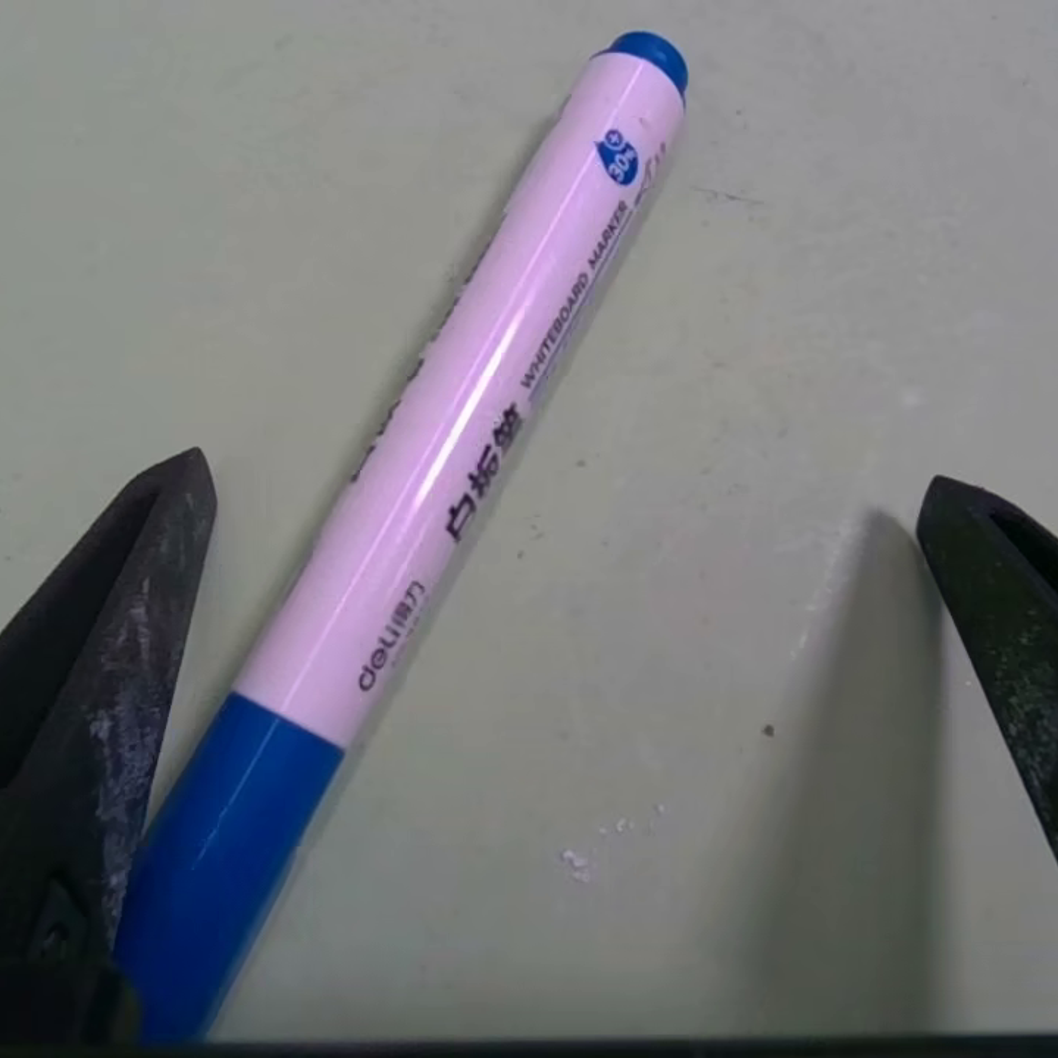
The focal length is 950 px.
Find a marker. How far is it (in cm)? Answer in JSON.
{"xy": [419, 494], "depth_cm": 10.5}
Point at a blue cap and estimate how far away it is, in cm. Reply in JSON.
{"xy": [648, 46], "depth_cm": 11.8}
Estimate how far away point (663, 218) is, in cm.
12.5
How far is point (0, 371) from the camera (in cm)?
11.4
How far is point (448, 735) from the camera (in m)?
0.108
